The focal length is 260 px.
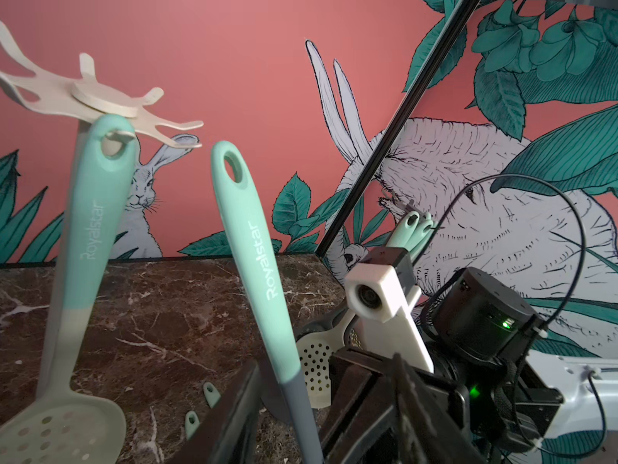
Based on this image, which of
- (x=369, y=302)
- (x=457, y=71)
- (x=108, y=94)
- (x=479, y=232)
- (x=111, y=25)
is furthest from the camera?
(x=457, y=71)

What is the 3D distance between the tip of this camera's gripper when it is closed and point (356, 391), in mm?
98

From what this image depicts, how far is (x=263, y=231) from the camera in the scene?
12.0 centimetres

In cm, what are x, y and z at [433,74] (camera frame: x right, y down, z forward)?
(40.1, -47.6, 80.2)

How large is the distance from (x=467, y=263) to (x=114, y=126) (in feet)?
2.725

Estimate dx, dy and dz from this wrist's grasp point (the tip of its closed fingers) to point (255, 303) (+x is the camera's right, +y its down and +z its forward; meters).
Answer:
(-0.029, -0.018, 0.023)

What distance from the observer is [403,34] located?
69.4cm

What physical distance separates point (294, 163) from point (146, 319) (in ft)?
1.608

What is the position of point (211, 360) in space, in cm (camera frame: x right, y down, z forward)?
(-17.8, 22.1, 49.6)

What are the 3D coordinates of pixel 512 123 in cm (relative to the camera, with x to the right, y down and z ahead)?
(54.7, -27.1, 65.9)

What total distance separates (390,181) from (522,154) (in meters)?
0.377

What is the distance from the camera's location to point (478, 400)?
235 millimetres

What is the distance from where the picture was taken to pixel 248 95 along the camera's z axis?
0.564 metres

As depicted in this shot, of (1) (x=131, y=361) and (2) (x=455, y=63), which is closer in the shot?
(1) (x=131, y=361)

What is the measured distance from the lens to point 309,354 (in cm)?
42.7

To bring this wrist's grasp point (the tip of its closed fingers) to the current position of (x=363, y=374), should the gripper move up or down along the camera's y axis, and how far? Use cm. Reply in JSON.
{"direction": "down", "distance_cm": 4.6}

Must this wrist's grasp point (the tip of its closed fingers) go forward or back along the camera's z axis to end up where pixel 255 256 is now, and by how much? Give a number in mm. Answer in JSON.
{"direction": "forward", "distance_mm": 20}

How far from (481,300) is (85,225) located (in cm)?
27.1

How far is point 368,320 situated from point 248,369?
0.394 feet

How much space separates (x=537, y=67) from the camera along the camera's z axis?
24.60 inches

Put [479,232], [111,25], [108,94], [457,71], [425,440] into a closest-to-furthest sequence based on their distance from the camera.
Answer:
[425,440]
[108,94]
[111,25]
[479,232]
[457,71]

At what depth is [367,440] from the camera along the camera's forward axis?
148mm

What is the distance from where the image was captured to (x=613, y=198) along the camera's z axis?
53.1 cm

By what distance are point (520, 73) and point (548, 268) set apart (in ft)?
1.573

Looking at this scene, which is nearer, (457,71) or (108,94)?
(108,94)

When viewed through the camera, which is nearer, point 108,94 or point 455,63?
point 108,94

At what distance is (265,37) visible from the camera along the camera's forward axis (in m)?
0.516
